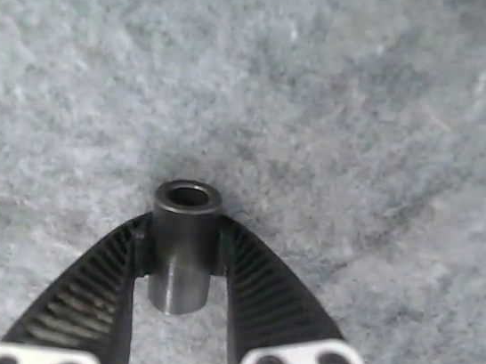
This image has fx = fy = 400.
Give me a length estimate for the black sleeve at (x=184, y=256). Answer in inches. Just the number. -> 1.5
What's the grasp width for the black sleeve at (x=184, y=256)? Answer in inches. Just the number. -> 0.7
